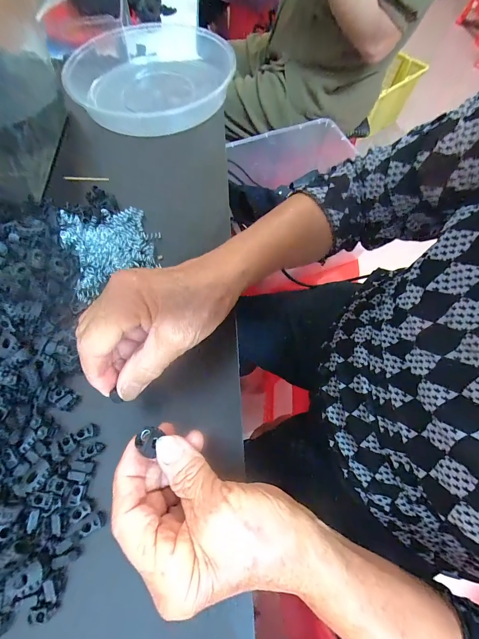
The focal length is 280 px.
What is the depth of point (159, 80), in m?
0.39
